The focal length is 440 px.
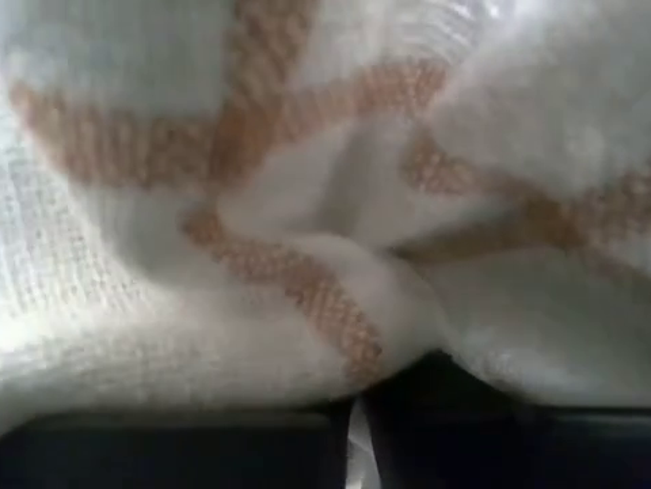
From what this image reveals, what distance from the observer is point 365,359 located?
6.3cm

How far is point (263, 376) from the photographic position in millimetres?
60

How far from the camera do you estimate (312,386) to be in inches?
2.47

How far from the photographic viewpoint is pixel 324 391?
6.2cm

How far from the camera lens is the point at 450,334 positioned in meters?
0.07

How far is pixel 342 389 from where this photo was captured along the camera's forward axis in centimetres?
6.3

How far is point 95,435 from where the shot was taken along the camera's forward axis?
3.4 centimetres
